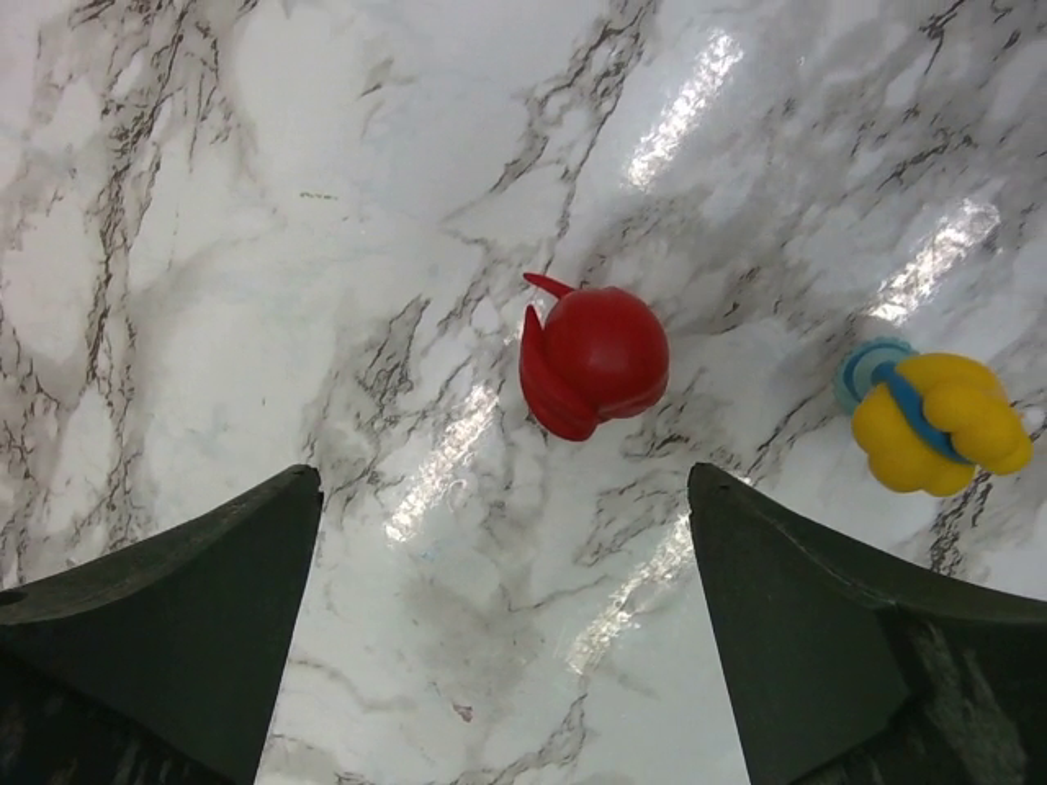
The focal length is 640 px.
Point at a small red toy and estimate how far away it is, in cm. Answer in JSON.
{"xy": [594, 367], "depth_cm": 14.7}
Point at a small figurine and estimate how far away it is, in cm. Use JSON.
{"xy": [933, 416], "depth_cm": 12.9}
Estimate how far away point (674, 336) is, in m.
0.188
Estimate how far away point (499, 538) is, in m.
0.218
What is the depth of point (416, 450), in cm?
21.9
